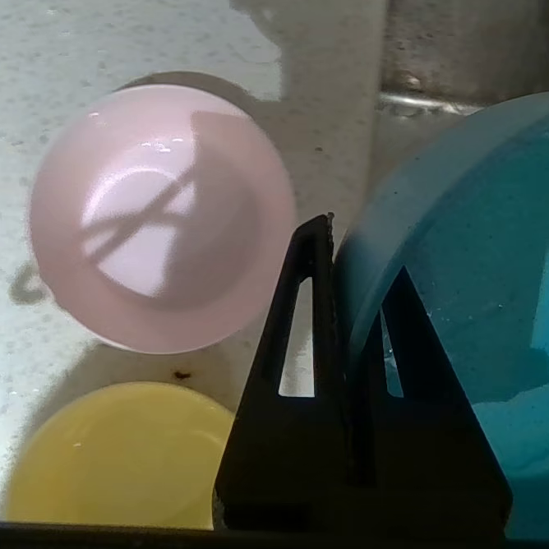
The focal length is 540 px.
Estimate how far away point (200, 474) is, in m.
0.28
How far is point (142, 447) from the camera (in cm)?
28.0
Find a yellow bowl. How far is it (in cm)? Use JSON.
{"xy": [119, 461], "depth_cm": 27.8}
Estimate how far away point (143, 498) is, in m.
0.28
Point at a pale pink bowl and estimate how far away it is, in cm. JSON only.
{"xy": [163, 210], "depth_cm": 27.1}
